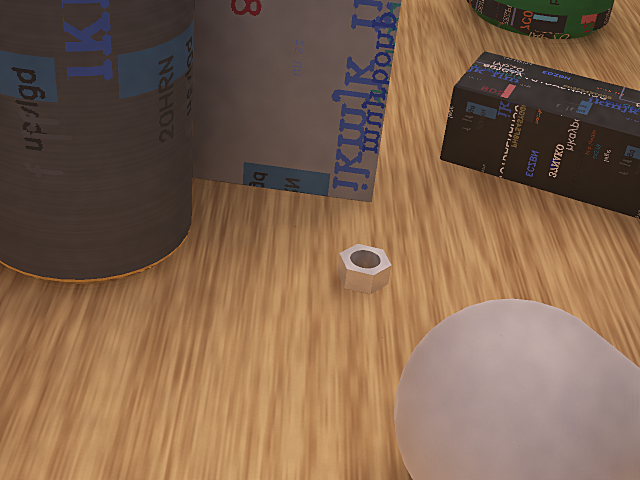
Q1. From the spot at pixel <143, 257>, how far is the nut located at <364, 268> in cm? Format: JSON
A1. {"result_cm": 7}

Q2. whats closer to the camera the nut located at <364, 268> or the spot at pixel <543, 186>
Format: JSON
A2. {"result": "nut located at <364, 268>"}

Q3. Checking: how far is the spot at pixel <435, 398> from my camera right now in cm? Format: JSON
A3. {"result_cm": 21}

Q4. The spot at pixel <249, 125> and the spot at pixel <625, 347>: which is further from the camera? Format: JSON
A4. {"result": "spot at pixel <249, 125>"}

